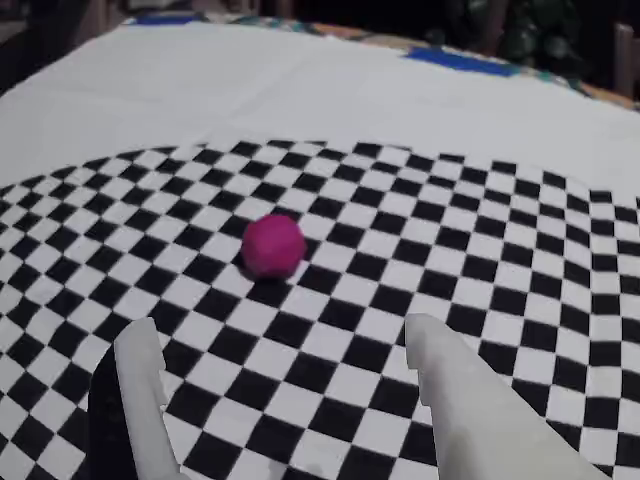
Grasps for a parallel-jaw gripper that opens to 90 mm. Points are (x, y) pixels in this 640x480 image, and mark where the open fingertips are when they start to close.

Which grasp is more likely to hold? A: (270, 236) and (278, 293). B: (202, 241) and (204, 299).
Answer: A

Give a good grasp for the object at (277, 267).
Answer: [[204, 275], [345, 259]]

